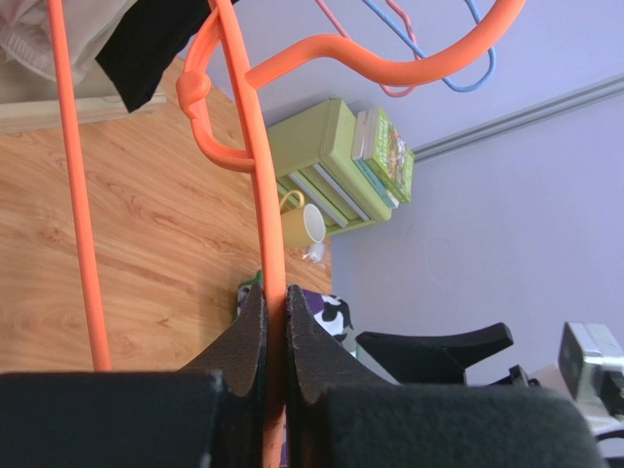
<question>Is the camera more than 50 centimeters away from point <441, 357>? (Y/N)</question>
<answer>N.</answer>
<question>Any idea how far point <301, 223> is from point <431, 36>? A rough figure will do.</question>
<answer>42 centimeters.</answer>
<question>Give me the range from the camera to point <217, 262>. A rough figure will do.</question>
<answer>74 centimeters.</answer>
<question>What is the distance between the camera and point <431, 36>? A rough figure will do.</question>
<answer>80 centimeters.</answer>
